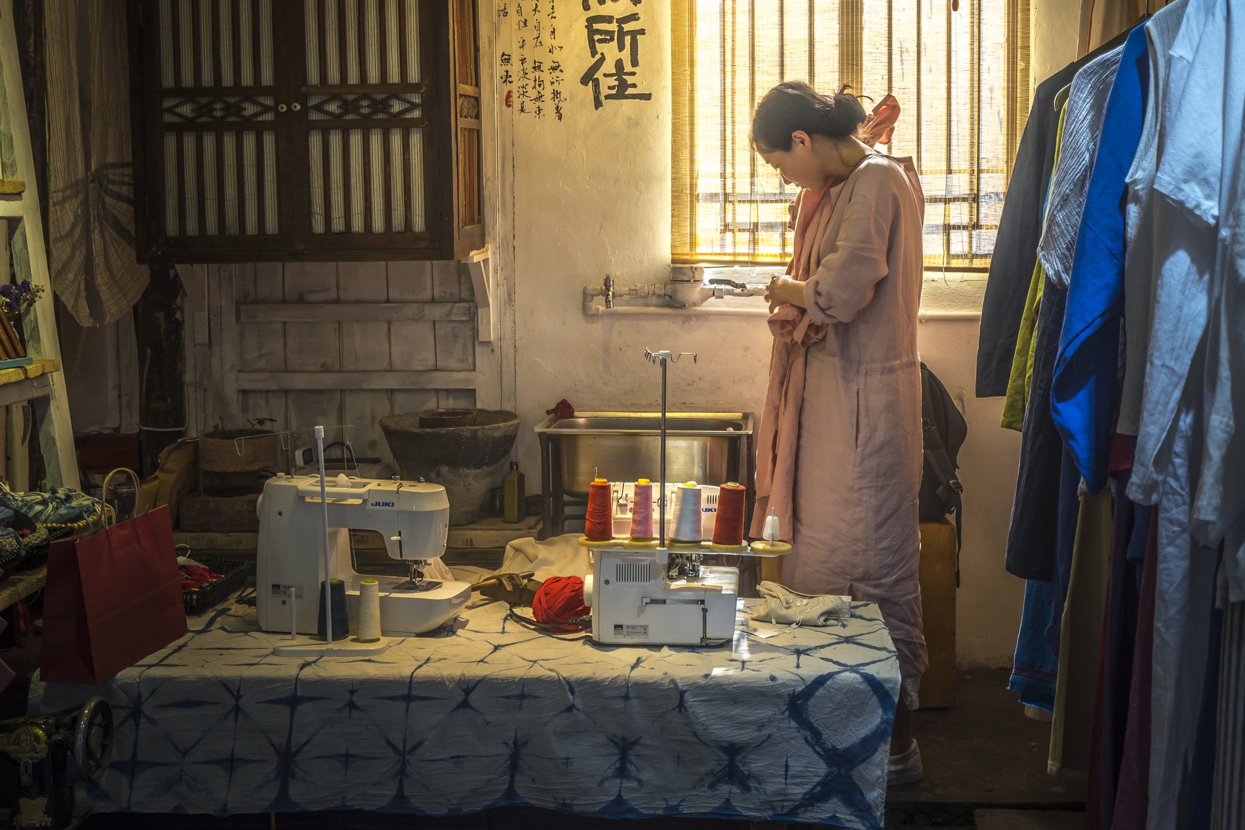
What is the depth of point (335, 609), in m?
2.549
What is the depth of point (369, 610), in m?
2.523
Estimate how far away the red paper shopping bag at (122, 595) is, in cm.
233.8
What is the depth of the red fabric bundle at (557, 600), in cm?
263.9
